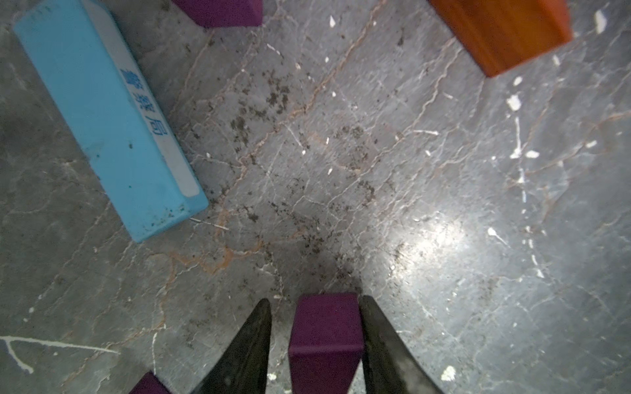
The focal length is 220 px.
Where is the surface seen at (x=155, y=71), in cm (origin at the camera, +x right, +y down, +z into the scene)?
(-6.6, -4.5, 9.1)

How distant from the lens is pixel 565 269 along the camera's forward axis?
3.51 inches

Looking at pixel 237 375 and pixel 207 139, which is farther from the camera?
pixel 207 139

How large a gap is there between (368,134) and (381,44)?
31 millimetres

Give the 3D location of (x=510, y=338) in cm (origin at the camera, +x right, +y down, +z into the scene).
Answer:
(8.5, 6.1, 9.5)

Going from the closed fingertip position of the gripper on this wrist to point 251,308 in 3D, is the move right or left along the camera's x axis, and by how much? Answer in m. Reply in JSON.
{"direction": "left", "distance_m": 0.029}

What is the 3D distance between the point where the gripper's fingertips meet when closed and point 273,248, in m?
0.03

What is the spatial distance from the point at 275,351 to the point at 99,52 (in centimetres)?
13.4

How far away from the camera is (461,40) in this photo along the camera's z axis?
79 mm

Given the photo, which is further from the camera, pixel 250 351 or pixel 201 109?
pixel 201 109

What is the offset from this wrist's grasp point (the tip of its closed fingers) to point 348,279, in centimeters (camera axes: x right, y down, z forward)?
(1.5, -1.3, 0.1)

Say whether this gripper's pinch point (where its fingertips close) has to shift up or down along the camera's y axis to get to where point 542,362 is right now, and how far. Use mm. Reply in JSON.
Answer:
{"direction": "down", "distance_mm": 21}

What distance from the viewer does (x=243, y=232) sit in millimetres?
97

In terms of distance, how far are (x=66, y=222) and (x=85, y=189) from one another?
1.9 cm

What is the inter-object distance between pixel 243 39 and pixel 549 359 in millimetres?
180

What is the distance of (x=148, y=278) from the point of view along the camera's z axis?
104mm

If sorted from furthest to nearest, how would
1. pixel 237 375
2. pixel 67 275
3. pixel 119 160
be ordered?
pixel 67 275 > pixel 119 160 > pixel 237 375

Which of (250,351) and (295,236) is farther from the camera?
(295,236)

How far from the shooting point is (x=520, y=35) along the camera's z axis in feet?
0.21

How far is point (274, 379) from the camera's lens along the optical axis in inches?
4.18

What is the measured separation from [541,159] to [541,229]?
0.087ft

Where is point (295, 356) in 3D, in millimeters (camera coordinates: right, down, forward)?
(-6, 50, 70)

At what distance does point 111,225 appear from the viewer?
10.2 centimetres

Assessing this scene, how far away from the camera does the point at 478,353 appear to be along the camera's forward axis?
0.318 ft

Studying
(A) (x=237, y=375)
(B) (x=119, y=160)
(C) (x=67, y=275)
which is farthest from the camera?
(C) (x=67, y=275)

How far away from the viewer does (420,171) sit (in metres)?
0.09

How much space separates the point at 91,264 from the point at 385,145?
145mm
